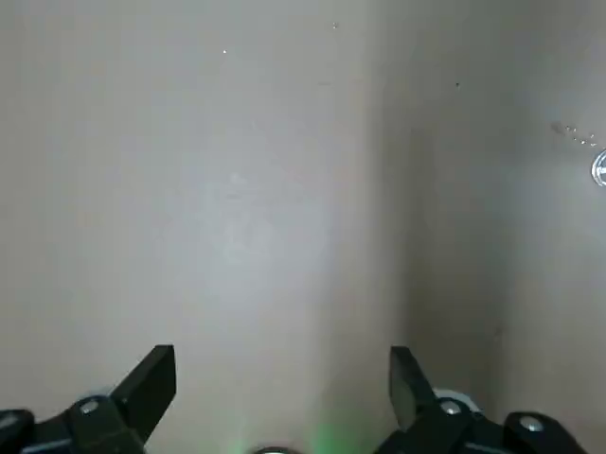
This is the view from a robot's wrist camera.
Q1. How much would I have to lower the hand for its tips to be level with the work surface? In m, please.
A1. 0.424 m

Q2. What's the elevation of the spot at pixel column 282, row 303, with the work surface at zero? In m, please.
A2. 0.000 m

